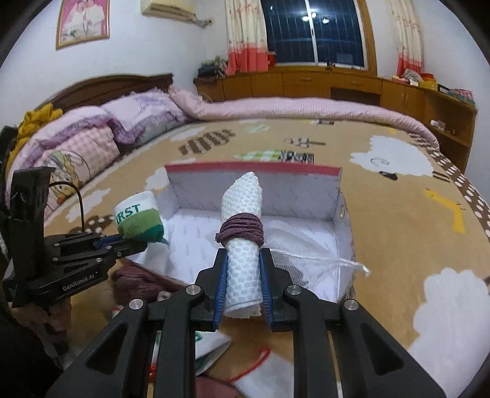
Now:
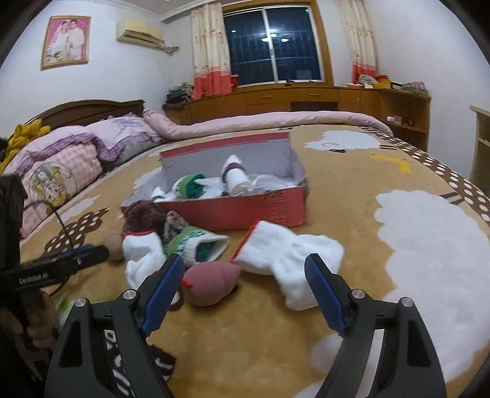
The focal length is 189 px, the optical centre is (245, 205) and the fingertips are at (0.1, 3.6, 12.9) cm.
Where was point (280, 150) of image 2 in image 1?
[325, 188]
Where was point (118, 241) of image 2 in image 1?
[109, 302]
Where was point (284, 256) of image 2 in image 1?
out of view
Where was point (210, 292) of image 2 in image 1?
out of view
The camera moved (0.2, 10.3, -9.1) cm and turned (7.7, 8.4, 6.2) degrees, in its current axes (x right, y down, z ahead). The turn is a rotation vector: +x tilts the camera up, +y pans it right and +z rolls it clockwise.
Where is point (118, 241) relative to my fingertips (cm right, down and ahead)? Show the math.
In image 1: (109, 302)
Lens distortion: too large to triangulate
Estimated depth ≈ 20.8 cm
Right of the camera ≈ -17.0 cm
Down from the camera ≈ 4.8 cm
Offset = (right, down, depth) − fingertips = (-17.0, 4.8, 20.8) − (0.1, 3.6, 12.9) = (-17.1, 1.2, 7.9) cm
Would the fingertips close on that exact spot? no
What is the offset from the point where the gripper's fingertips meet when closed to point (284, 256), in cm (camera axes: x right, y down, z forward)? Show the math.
In image 1: out of view, so can't triangulate
Estimated depth ≈ 14.2 cm
Right of the camera ≈ 3.1 cm
Down from the camera ≈ 4.0 cm
Offset = (right, down, depth) − fingertips = (3.1, 4.0, 14.2) − (0.1, 3.6, 12.9) = (3.0, 0.4, 1.3) cm
Would the fingertips close on that exact spot? maybe
